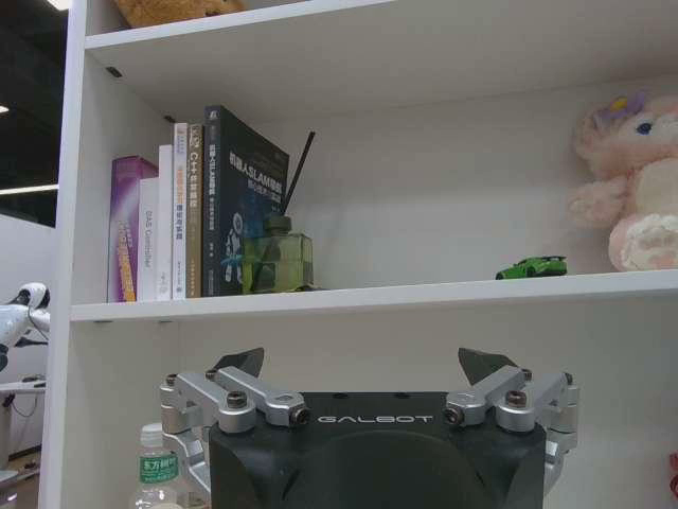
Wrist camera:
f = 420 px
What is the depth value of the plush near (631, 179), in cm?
53.8 centimetres or so.
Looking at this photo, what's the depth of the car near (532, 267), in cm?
It's roughly 42.5 centimetres from the lens.
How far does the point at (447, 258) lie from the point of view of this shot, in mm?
The point at (447, 258) sits about 653 millimetres away.
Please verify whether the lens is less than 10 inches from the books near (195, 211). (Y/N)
N
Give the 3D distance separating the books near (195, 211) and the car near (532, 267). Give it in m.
They're about 0.402 metres apart.
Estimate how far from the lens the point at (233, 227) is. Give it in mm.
Depth: 556 millimetres.
